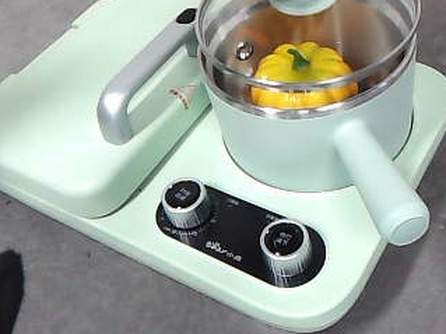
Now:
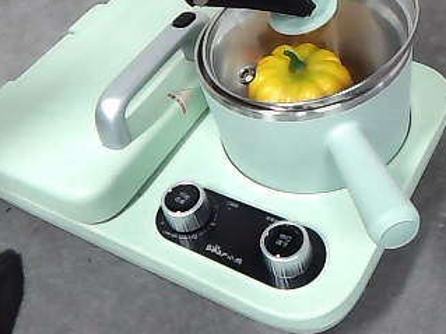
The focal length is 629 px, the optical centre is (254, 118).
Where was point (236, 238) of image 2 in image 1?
[237, 235]
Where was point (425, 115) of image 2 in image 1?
[427, 116]
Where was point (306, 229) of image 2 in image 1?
[307, 228]
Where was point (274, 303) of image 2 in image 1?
[273, 302]
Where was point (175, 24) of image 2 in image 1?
[179, 20]
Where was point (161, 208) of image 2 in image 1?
[161, 204]
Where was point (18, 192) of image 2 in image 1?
[19, 185]
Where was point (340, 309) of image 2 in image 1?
[339, 308]
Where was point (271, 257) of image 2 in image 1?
[271, 255]
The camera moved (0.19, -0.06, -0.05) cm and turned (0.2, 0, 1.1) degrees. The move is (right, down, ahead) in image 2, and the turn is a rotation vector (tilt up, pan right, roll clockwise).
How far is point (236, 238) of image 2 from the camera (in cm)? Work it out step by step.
Match in image 1: (237, 235)
Lens distortion: small
Corrected for the turn = (237, 235) rotated by (-0.2, 0, -1.1) degrees = (239, 238)
Disparity in x = 239 - 236 = 3 px, too small to triangulate
Depth ≈ 44.7 cm
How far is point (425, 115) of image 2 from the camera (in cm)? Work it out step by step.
Match in image 1: (427, 116)
Lens distortion: small
Corrected for the turn = (427, 116) rotated by (-0.2, 0, -1.1) degrees = (427, 115)
Disparity in x = 427 - 425 = 2 px, too small to triangulate
Depth ≈ 49.5 cm
